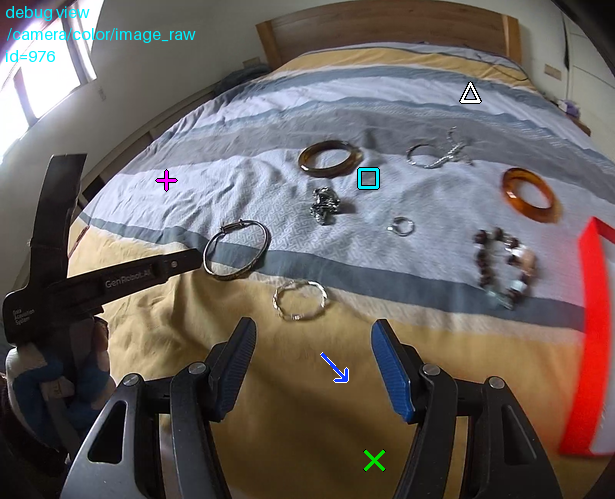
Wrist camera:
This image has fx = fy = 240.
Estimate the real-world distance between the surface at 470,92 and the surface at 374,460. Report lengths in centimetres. 76.8
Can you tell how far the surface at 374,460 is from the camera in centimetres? 9.0
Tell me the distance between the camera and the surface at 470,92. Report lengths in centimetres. 41.4
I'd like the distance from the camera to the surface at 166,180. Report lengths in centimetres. 38.8
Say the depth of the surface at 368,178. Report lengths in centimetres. 23.8
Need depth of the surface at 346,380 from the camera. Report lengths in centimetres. 12.4
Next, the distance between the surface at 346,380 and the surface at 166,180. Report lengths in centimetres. 46.9
